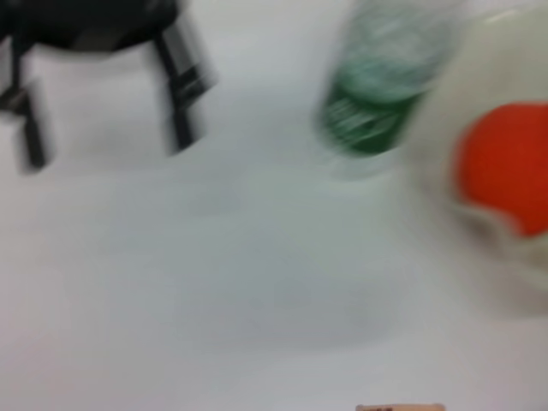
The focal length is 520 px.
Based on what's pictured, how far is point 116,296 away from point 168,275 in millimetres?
32

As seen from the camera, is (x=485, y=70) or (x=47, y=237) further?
(x=485, y=70)

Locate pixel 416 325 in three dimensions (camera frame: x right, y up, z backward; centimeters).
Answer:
(8.4, -7.3, -32.0)

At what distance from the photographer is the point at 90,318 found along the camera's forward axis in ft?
0.98

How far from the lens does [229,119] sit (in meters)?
0.38

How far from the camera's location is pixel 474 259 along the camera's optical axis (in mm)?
348

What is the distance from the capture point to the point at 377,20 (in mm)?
259

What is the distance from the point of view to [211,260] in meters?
0.32

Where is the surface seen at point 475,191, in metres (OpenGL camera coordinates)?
(0.120, 0.009, -0.320)

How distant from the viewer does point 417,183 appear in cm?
37.0

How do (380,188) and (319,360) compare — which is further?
(380,188)

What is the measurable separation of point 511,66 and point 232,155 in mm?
215

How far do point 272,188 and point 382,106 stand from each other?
104mm

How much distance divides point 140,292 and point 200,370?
0.192 feet

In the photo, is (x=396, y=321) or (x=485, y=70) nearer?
(x=396, y=321)

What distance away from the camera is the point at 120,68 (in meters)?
0.39

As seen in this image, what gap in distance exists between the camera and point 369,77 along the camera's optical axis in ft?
0.88

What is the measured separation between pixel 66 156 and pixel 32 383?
0.15 meters

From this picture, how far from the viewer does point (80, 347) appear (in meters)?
0.29

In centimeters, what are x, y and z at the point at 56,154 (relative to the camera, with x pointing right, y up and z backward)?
(-14.9, 3.5, -34.7)

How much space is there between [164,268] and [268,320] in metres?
0.07
